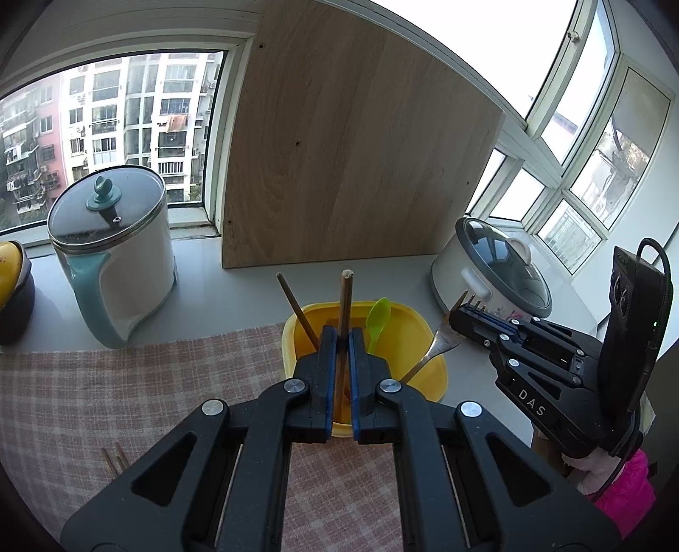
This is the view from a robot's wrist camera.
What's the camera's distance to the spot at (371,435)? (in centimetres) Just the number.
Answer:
6.7
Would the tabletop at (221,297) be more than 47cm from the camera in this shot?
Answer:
no
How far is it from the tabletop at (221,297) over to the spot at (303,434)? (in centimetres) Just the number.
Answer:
33.1
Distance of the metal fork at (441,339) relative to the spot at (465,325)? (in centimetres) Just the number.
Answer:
2.3
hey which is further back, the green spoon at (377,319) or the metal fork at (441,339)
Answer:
green spoon
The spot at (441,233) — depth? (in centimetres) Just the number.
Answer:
61.1
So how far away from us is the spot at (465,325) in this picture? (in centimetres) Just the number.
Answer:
17.4
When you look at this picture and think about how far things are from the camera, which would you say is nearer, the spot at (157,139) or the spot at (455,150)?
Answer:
spot at (157,139)
